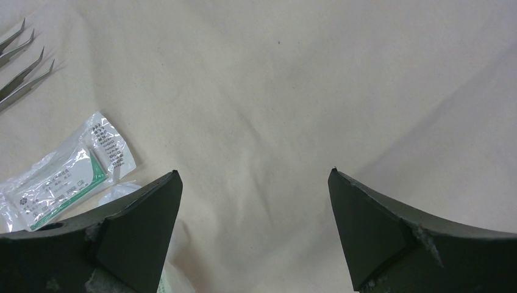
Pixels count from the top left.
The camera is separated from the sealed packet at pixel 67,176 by 0.227 m.
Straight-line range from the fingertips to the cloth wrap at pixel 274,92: 0.111 m.
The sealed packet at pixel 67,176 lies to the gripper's left.
